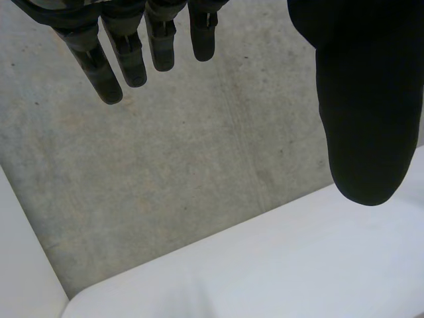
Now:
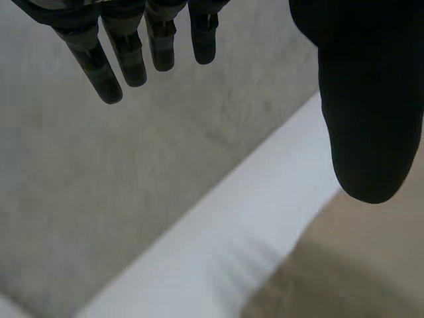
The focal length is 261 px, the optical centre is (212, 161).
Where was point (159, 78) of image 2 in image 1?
[236, 108]
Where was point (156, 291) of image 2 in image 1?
[170, 297]
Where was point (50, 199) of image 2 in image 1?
[107, 180]
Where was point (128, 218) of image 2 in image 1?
[163, 219]
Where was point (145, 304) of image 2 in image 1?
[157, 305]
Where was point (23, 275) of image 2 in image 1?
[62, 235]
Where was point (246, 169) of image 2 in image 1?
[282, 215]
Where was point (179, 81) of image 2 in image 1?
[252, 117]
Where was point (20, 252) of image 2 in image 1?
[67, 214]
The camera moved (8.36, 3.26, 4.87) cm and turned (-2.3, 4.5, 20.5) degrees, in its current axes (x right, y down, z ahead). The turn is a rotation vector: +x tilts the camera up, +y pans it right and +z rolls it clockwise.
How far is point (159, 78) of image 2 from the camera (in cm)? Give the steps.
Same point in image 1: (236, 108)
Lens distortion: small
With the camera's turn undone = (236, 108) rotated by (2.3, -4.5, -20.5) degrees = (194, 96)
Disparity in x = 194 - 159 = 35 px
Pixels from centre = 194 - 212 = -18 px
Depth = (focal length * move right - pixels from centre * move ahead) / disparity = (261 * 8.36 - (-18) * 4.87) / 35 = (2181.96 - (-87.66)) / 35 = 2269.62 / 35 = 64.8 cm
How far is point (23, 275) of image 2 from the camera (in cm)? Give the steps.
Same point in image 1: (62, 235)
Lens distortion: small
With the camera's turn undone = (62, 235) rotated by (2.3, -4.5, -20.5) degrees = (72, 280)
Disparity in x = 72 - 23 = 49 px
Pixels from centre = 72 - 212 = -140 px
Depth = (focal length * move right - pixels from centre * move ahead) / disparity = (261 * 8.36 - (-140) * 4.87) / 49 = (2181.96 - (-681.8)) / 49 = 2863.76 / 49 = 58.4 cm
